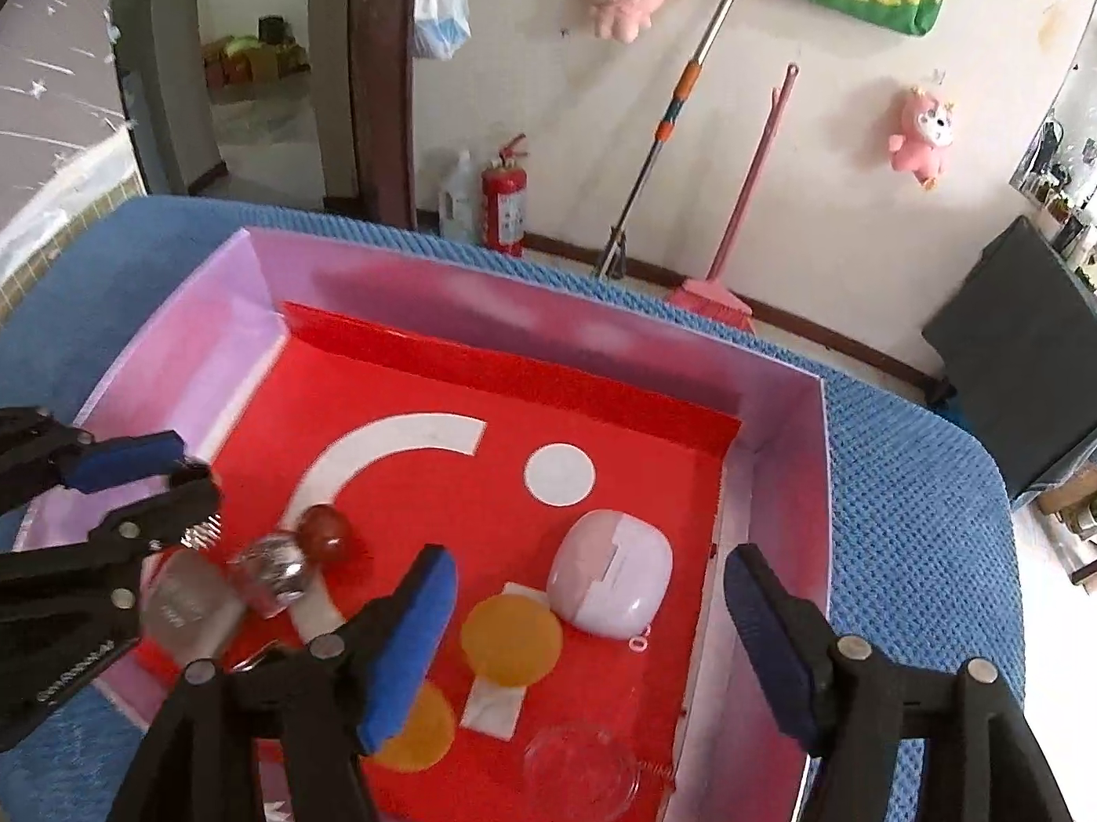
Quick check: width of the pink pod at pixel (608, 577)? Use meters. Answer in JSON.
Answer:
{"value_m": 0.046}
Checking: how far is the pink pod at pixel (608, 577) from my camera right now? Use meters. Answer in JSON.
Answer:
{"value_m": 0.178}
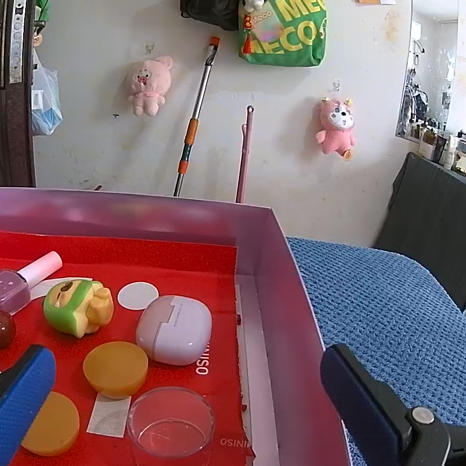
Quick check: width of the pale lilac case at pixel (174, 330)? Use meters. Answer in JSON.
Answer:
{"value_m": 0.045}
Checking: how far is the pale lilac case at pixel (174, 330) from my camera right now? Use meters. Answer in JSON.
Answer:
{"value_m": 0.189}
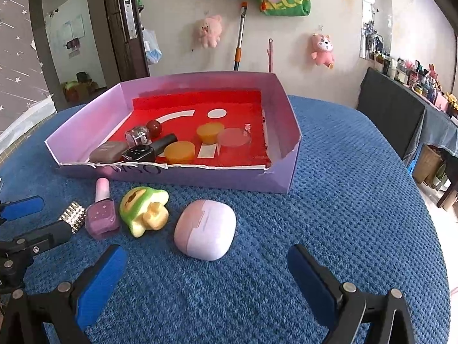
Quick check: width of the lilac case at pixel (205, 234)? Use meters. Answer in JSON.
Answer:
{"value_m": 0.046}
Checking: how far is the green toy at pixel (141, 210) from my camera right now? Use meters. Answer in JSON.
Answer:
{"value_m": 0.154}
